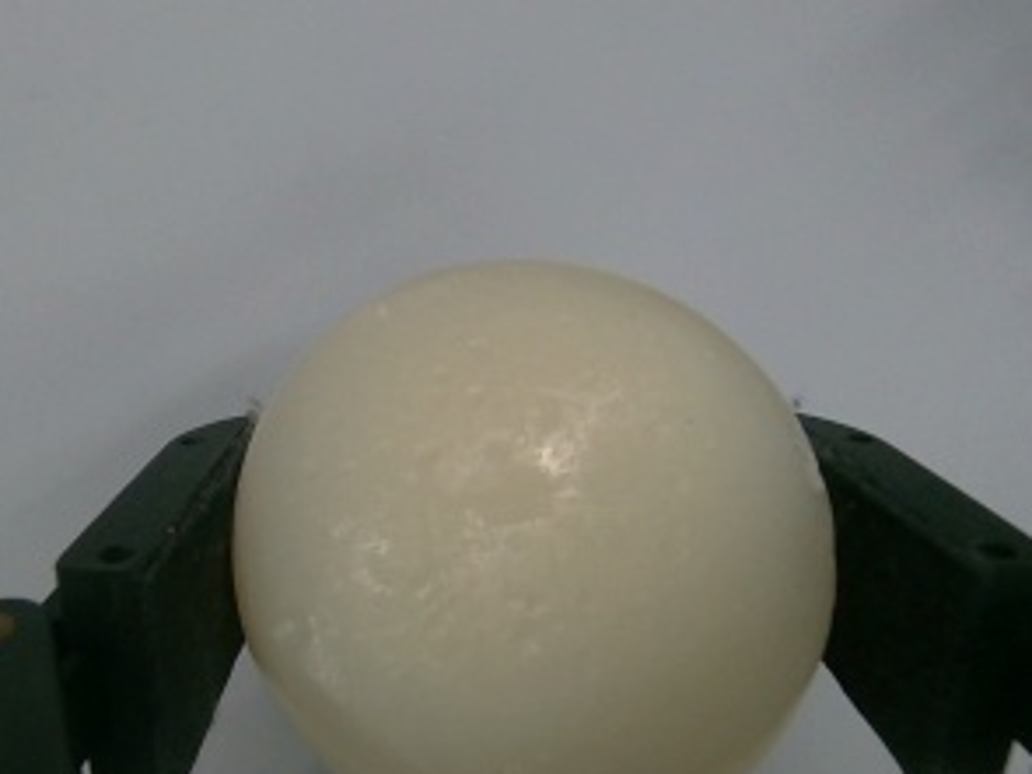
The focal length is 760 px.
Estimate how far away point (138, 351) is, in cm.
15.6
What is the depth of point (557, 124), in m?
0.185
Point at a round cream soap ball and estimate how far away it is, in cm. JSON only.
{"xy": [536, 527], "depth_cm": 7.1}
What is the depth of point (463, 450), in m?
0.074
